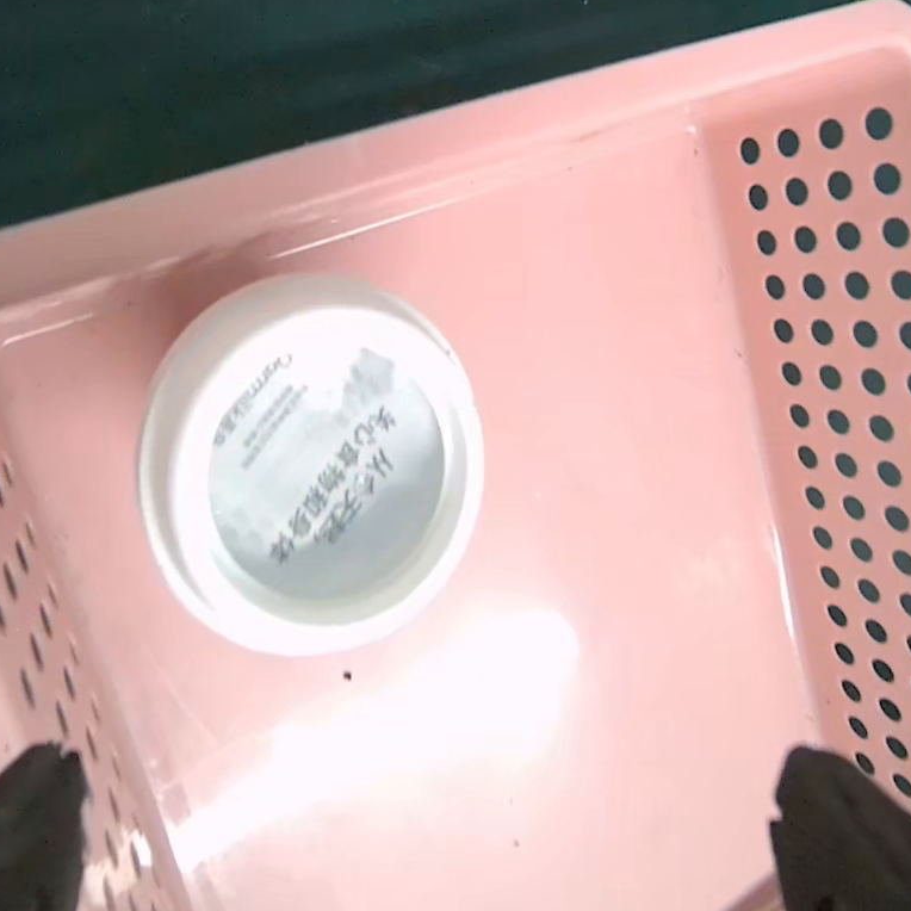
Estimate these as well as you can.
Which way should the wrist camera pan, right or left, to bring the white-lidded yogurt cup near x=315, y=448 to the middle of the image?
Left

Pushing the white-lidded yogurt cup leftward: does that bring it nearer the image centre?
No

